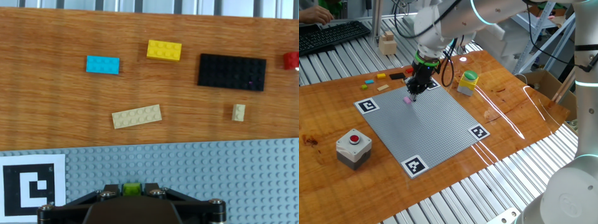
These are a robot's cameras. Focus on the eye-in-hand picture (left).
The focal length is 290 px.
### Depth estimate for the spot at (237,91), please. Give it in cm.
29.2

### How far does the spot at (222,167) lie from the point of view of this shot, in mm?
287

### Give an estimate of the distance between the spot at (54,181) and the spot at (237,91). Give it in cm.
20.3

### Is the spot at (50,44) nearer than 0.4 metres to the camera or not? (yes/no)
Yes.

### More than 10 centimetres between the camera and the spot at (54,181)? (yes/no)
Yes.

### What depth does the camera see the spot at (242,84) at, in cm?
28.7

